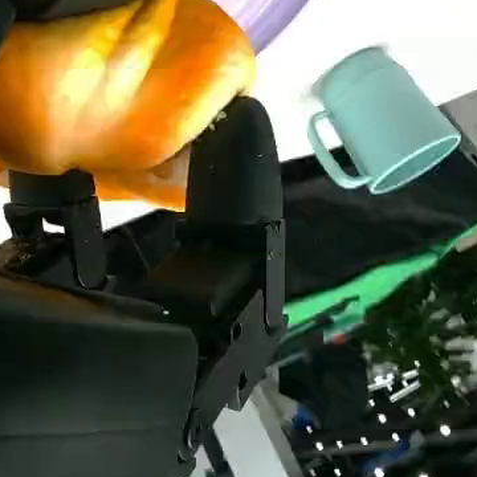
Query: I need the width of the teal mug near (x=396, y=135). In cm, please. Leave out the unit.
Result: 9.0
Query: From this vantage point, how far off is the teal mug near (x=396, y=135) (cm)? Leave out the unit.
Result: 37.1
